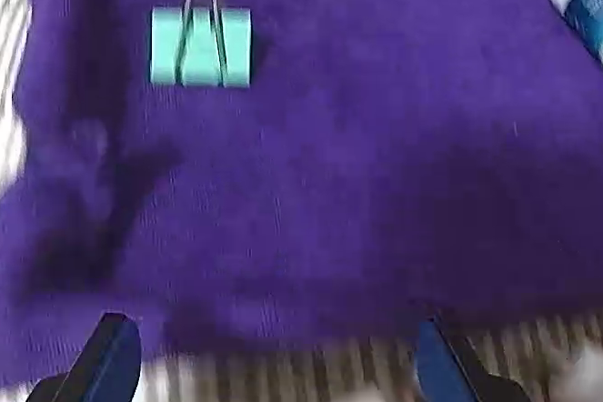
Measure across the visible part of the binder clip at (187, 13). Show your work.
True size ≈ 4.1 cm
Edges: (152, 13), (249, 15)
Size in the image = √((249 − 152)² + (15 − 13)²) = 97 px
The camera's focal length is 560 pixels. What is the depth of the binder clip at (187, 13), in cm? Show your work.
Distance from the camera = focal length × true size ÷ size in the image = 560 × 4.1 ÷ 97 = 23.7 cm
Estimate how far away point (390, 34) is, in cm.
25.4
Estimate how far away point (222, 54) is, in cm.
22.5
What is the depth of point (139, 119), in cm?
21.6
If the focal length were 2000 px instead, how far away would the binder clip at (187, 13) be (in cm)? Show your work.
Distance from the camera = focal length × true size ÷ size in the image = 2000 × 4.1 ÷ 97 = 84.5 cm
